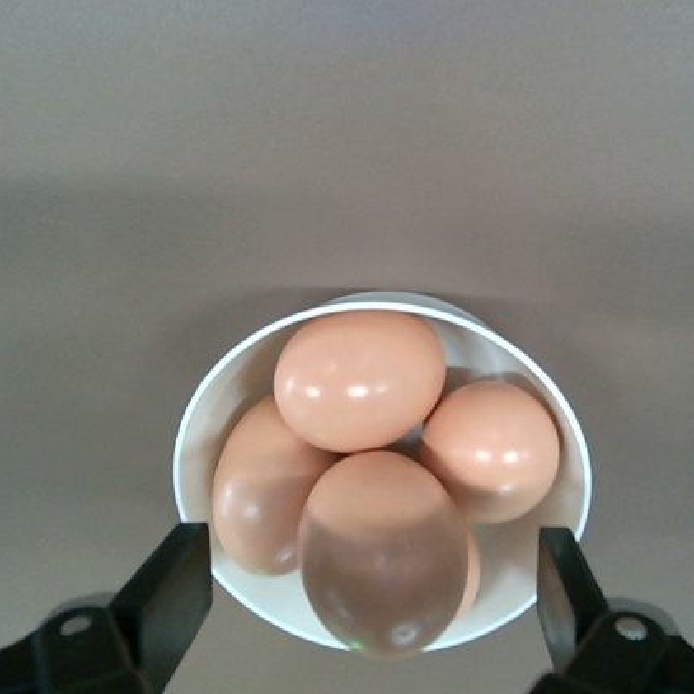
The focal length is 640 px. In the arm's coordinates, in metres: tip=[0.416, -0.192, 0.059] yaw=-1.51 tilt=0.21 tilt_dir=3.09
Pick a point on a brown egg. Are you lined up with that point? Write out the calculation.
Brown egg: at (381, 529)
Going straight down, the gripper lands at: (379, 546)
Offset right in the image ≈ 0.001 m
Offset up in the image ≈ 0.005 m
Image right, in the arm's axes = (cos(yaw), sin(yaw)) = (cos(-1.51), sin(-1.51)) = (0.061, -0.998)
Image up, in the arm's axes = (-sin(yaw), cos(yaw)) = (0.998, 0.061)
Move = offset right · image right + offset up · image up = 0.001 · (0.061, -0.998) + 0.005 · (0.998, 0.061) = (0.005, -0.001) m
Goal = tip + move = (0.416, -0.192) + (0.005, -0.001) = (0.421, -0.193) m
Distance to move = √(0.005² + (-0.001)²) = 0.005 m
Lined up (within 0.02 m)? 0.005 < 0.02, so yes
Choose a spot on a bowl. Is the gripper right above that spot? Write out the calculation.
Bowl: at (239, 381)
Going straight down, the gripper lands at: (379, 546)
Offset right in the image ≈ -0.044 m
Offset up in the image ≈ 0.029 m
Image right, in the arm's axes = (cos(yaw), sin(yaw)) = (cos(-1.51), sin(-1.51)) = (0.061, -0.998)
Image up, in the arm's axes = (-sin(yaw), cos(yaw)) = (0.998, 0.061)
Move = offset right · image right + offset up · image up = -0.044 · (0.061, -0.998) + 0.029 · (0.998, 0.061) = (0.026, 0.046) m
Goal = tip + move = (0.416, -0.192) + (0.026, 0.046) = (0.442, -0.146) m
Distance to move = √(0.026² + 0.046²) = 0.053 m
Lined up (within 0.02 m)? 0.053 ≥ 0.02, so no
